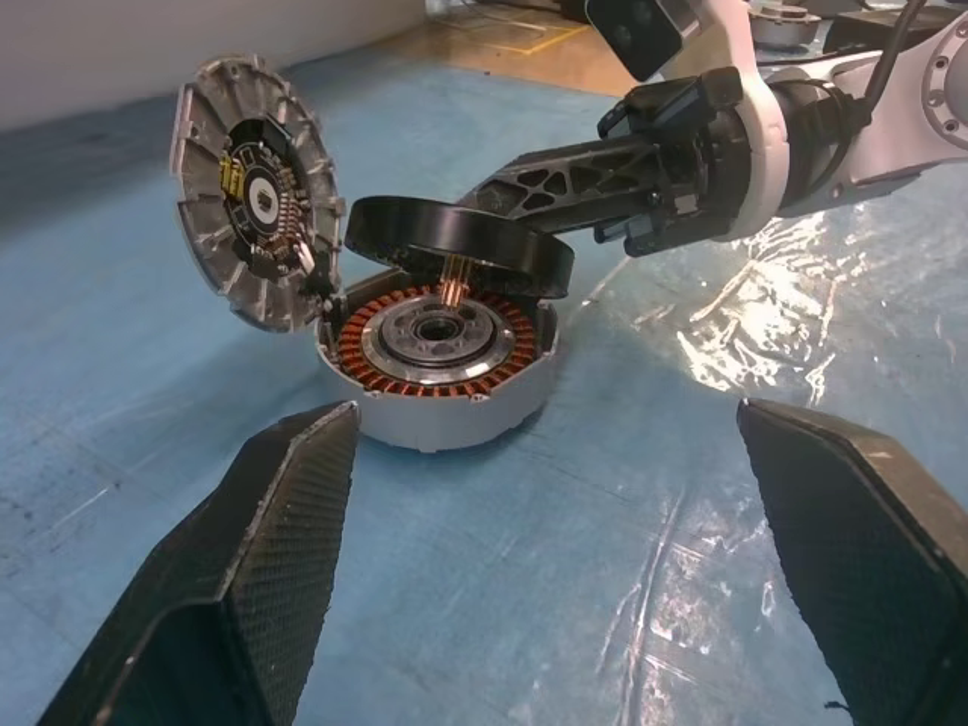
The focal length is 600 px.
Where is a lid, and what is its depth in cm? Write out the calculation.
Pixel: (260, 207)
Endpoints: (220, 58), (292, 328)
Size in pixels = √((292 - 220)² + (328 - 58)²) = 279 px
Actual size ≈ 8.8 cm
Depth = focal length · actual size / size in pixels = 600 · 8.8 / 279 = 18.9 cm
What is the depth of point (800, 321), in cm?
28.9
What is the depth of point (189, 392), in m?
0.242
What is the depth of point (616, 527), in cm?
19.2
